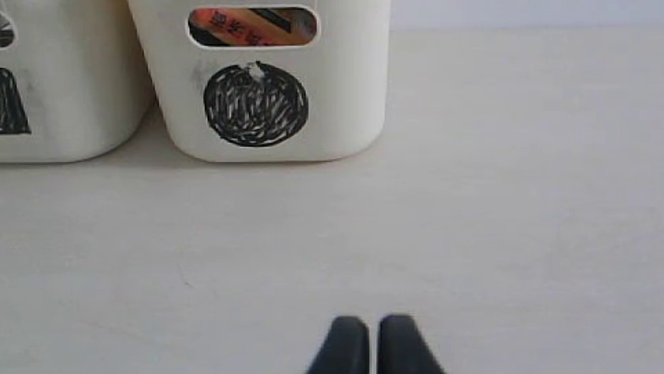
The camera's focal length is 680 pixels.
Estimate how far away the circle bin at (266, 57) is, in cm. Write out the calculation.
True size ≈ 15.5 cm
Opposite edges: (136, 19), (389, 19)
Size in pixels = 389 − 136 = 253 px
Distance from the camera = focal length × true size / size in pixels = 680 × 15.5 / 253 = 41.7 cm
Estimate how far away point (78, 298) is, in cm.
37.4
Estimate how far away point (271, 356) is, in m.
0.339
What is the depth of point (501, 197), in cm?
44.1
